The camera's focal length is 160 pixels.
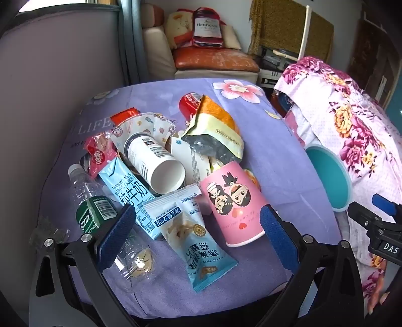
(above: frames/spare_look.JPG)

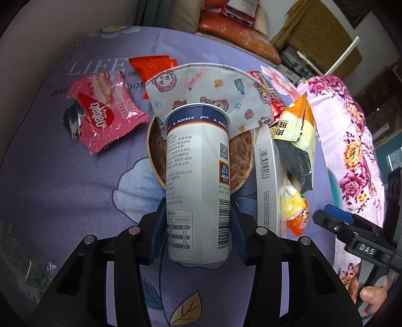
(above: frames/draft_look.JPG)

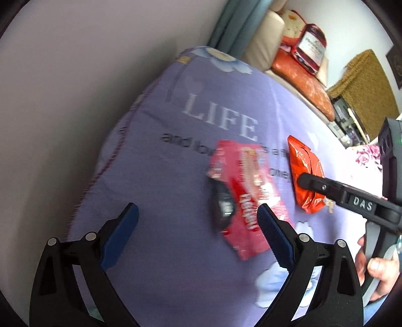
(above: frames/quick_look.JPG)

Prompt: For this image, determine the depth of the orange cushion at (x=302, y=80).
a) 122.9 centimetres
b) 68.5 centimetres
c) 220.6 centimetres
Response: b) 68.5 centimetres

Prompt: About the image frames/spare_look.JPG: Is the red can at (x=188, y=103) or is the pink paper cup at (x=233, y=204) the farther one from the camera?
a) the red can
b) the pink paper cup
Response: a) the red can

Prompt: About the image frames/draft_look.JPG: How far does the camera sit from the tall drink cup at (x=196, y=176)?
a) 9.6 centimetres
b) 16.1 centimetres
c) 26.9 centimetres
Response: a) 9.6 centimetres

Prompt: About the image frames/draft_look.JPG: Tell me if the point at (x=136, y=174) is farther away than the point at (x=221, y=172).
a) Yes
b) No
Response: a) Yes

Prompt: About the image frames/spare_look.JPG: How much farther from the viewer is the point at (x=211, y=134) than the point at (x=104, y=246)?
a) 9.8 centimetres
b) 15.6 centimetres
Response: b) 15.6 centimetres

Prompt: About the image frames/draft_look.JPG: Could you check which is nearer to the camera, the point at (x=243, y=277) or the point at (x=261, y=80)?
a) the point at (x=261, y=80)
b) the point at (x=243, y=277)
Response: b) the point at (x=243, y=277)

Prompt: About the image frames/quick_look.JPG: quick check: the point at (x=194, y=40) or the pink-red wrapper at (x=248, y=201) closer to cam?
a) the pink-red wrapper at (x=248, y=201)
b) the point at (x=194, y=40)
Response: a) the pink-red wrapper at (x=248, y=201)

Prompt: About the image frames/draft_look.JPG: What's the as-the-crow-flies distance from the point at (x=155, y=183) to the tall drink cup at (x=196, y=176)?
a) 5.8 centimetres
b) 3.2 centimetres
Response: a) 5.8 centimetres

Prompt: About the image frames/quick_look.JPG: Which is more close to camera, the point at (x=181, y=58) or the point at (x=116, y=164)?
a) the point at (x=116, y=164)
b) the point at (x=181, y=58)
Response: a) the point at (x=116, y=164)

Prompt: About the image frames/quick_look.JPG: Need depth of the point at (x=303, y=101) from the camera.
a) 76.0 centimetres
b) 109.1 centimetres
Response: a) 76.0 centimetres

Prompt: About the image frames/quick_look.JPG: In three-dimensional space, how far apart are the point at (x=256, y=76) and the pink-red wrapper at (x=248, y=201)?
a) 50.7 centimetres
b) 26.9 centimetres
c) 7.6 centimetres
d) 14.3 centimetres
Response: b) 26.9 centimetres

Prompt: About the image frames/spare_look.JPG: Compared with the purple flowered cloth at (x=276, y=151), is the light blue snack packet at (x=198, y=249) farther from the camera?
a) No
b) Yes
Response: a) No

